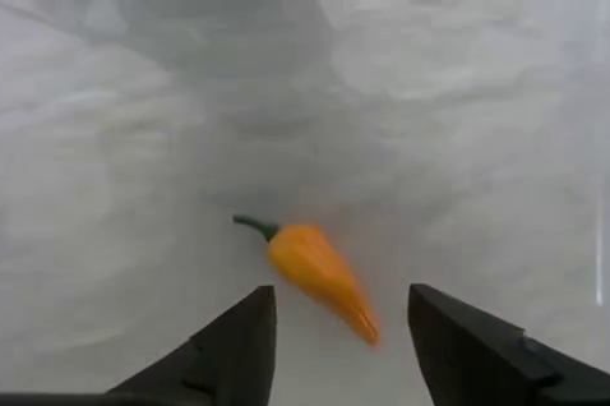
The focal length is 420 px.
The forward offset of the orange chili from the gripper's fingertips along the approach axis is 0.01 meters.
